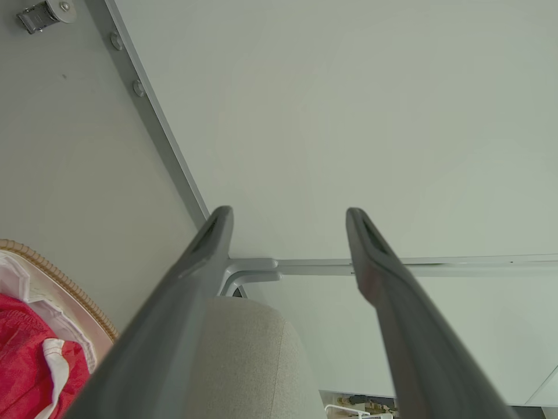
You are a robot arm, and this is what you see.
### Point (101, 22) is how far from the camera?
Point (101, 22) sits about 22.3 in away.

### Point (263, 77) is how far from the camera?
Point (263, 77) sits about 21.4 in away.

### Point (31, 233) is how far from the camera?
Point (31, 233) sits about 17.2 in away.

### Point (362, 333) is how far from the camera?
Point (362, 333) sits about 42.9 in away.

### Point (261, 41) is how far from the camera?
Point (261, 41) sits about 19.8 in away.

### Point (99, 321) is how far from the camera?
Point (99, 321) sits about 15.3 in away.

